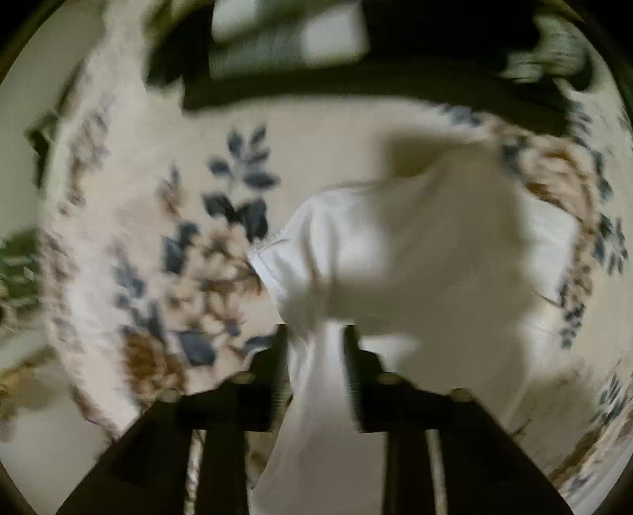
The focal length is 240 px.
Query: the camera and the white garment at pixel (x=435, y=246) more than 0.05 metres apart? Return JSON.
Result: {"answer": true}
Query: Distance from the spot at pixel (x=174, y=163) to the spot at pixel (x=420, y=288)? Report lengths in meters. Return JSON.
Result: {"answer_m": 0.201}
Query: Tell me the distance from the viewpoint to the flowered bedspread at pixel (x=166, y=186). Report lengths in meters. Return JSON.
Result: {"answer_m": 0.165}
